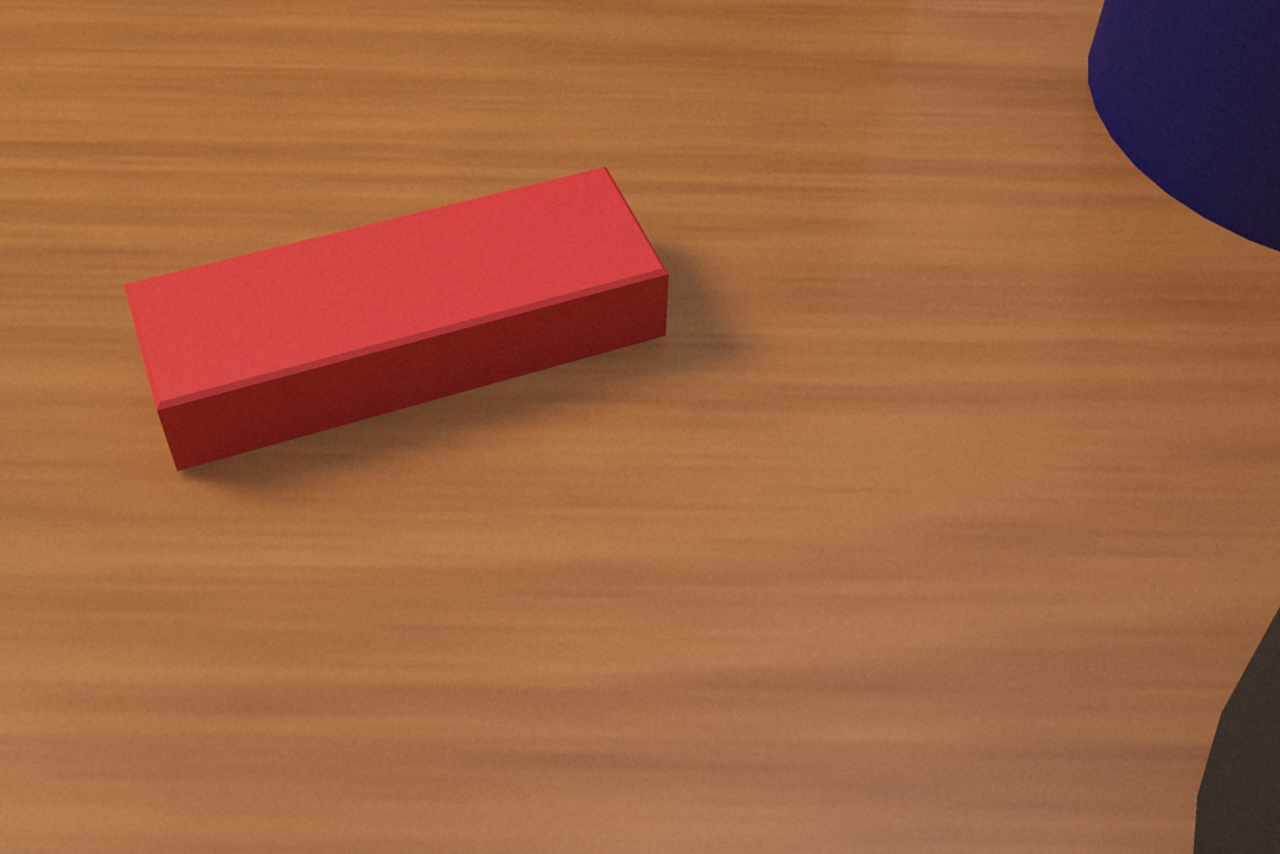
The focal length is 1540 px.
Which one is deeper in the image, pixel <754, 217> or the block at <394, 314>? pixel <754, 217>
what's the real distance pixel <250, 322> to the block at <394, 314>
Measure in cm. 2.3 centimeters
is pixel <622, 219> further away than 11 centimeters from cam yes
please estimate depth for pixel <142, 270>
Measure in cm. 27.2 centimeters
farther from camera: pixel <514, 638> than pixel <984, 7>? no
Say which is nearer to the lens: pixel <1265, 247> or pixel <250, 322>. pixel <250, 322>
Estimate how far pixel <142, 270> lies from pixel <984, 7> in the physical scene. Measure in cm. 18.3 centimeters
